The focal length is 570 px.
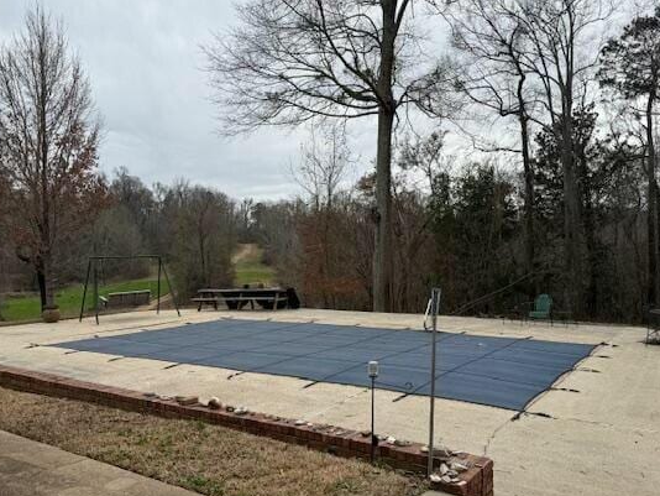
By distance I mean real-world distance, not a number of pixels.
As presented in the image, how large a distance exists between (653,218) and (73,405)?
2167cm

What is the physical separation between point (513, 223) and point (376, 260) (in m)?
7.45

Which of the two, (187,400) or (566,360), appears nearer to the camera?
(187,400)

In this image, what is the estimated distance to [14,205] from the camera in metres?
15.9

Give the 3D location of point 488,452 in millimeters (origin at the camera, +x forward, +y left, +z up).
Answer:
(4281, -1219, -1565)

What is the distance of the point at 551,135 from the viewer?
21793mm

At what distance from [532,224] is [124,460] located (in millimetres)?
19896

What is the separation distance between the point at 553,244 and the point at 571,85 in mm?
5851

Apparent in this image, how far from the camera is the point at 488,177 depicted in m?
22.0

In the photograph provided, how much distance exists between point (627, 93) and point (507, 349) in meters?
15.6

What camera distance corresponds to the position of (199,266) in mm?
32839

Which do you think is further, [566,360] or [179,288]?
[179,288]

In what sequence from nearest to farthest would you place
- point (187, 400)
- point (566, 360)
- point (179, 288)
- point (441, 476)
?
point (441, 476)
point (187, 400)
point (566, 360)
point (179, 288)

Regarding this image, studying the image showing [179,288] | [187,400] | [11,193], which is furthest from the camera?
[179,288]

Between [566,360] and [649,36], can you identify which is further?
[649,36]

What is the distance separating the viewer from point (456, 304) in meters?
22.2

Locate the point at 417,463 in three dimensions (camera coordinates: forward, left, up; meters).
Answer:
(3.44, -0.53, -1.32)

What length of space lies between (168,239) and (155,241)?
6.86 m

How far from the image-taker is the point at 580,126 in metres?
21.1

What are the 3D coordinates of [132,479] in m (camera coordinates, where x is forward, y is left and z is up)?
(3.41, 1.17, -1.37)

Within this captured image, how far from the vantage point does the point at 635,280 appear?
856 inches

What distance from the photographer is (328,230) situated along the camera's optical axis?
84.9 feet

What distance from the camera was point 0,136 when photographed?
15.9m
